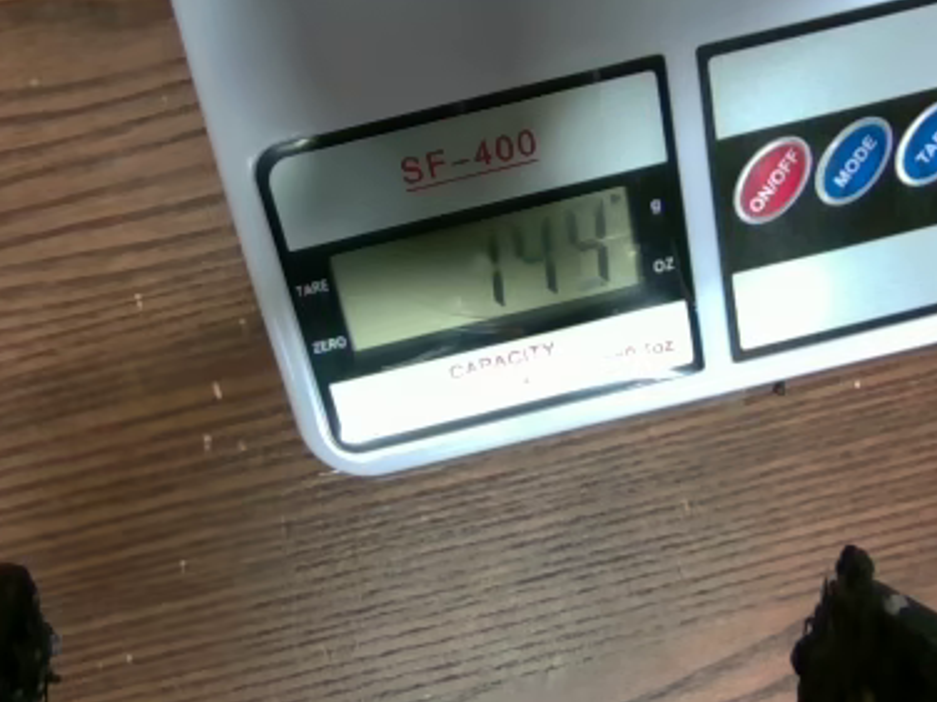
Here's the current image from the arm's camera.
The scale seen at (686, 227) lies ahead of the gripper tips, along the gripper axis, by 62 millimeters.
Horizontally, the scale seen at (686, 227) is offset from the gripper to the right.
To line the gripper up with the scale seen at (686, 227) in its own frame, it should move 43 millimeters right and 27 millimeters up.
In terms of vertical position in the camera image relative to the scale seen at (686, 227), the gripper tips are further down.
